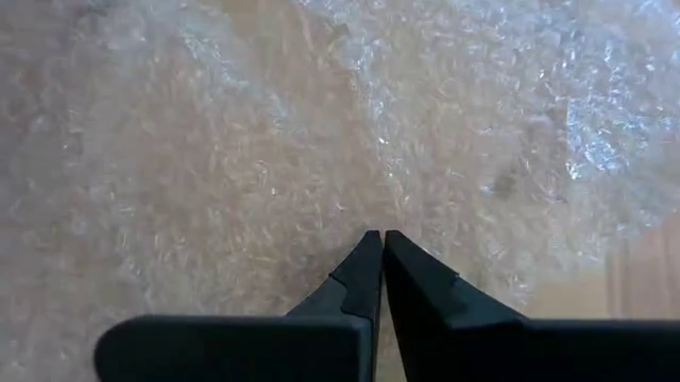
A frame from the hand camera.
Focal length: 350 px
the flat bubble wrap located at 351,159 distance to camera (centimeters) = 11.0
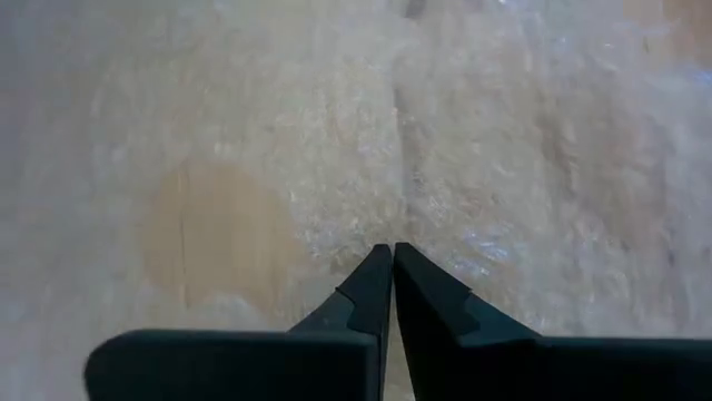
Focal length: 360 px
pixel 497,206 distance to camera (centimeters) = 11.2
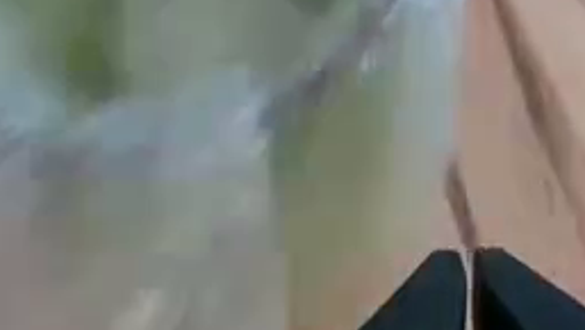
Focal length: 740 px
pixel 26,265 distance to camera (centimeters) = 24.4
